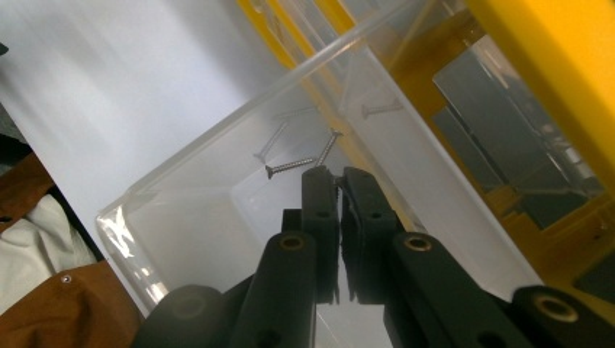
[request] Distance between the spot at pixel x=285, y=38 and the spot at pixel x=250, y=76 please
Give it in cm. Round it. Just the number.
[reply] 11
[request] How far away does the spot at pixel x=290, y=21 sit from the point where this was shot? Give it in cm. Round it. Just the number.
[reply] 25
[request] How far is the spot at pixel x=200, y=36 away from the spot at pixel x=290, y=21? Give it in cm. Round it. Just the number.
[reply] 18
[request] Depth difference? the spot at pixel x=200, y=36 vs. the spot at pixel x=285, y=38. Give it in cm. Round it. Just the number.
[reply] 10
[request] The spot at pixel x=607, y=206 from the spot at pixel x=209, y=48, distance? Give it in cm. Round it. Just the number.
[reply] 38
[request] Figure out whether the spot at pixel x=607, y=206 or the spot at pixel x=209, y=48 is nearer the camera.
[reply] spot at pixel x=607, y=206
